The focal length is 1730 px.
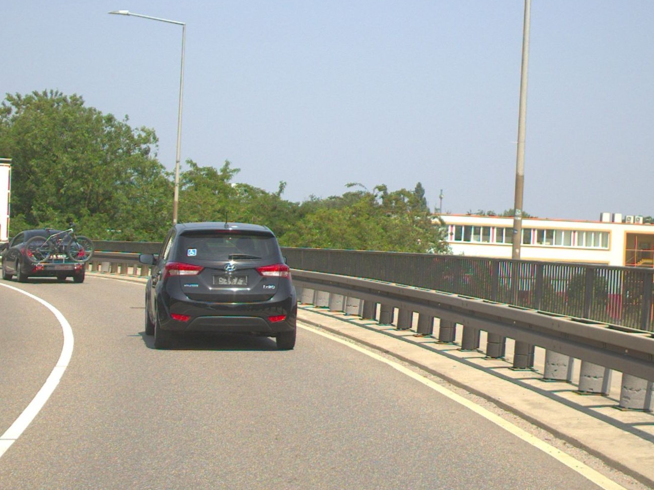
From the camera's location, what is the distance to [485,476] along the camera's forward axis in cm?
1085

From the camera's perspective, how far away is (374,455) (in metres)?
11.7

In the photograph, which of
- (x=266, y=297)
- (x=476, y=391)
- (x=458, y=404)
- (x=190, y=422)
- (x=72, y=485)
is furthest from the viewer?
(x=266, y=297)

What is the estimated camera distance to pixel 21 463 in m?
11.1

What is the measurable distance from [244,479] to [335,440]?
6.67ft

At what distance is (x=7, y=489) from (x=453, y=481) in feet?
8.94

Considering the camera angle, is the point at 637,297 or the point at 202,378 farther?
the point at 637,297

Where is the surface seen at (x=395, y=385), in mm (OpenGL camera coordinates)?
(689, -1389, -17191)

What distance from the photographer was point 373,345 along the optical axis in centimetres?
2268

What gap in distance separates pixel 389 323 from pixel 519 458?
1421 cm

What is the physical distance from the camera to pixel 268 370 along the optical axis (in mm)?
18464

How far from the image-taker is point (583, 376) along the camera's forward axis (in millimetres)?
16252

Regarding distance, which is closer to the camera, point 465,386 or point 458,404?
point 458,404

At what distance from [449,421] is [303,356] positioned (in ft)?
23.1

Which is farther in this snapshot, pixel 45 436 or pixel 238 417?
pixel 238 417

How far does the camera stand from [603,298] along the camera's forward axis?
24.7 metres

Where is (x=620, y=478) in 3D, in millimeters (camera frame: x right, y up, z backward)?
(1818, -1436, -10684)

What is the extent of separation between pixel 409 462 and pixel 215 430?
2.23 m

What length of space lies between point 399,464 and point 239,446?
138cm

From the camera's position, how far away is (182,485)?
10283 mm

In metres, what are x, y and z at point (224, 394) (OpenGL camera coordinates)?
(-0.95, -1.37, -15.91)

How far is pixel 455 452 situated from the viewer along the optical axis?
470 inches

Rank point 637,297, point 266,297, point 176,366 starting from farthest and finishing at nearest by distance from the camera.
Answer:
point 637,297 > point 266,297 > point 176,366
